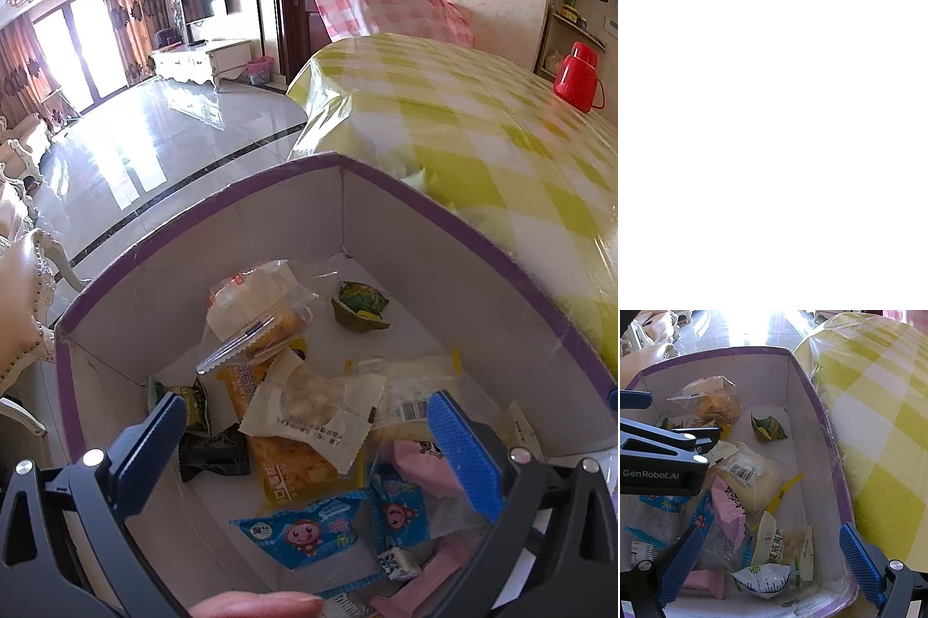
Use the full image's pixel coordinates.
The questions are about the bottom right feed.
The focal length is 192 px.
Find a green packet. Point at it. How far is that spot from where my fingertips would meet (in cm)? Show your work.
Where the fingertips would meet: pixel (773, 528), depth ≈ 12.9 cm
Green packet: pixel (768, 426), depth ≈ 27.7 cm
Forward = object depth - fingertip depth = 27.7 - 12.9 = 14.8 cm
Right of the fingertips ≈ -0.6 cm
Down from the fingertips ≈ -10.8 cm
Distance = √(forward² + right² + down²) = √(14.8² + (-0.6)² + (-10.8)²) = 18.3 cm
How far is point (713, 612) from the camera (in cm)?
14.7
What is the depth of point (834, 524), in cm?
14.3
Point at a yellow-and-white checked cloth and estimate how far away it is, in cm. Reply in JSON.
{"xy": [911, 455], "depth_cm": 14.0}
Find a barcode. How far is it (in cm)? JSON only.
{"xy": [741, 471], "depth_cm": 20.8}
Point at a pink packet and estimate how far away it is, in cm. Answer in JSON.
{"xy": [727, 515], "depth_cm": 17.9}
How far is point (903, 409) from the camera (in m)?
0.167
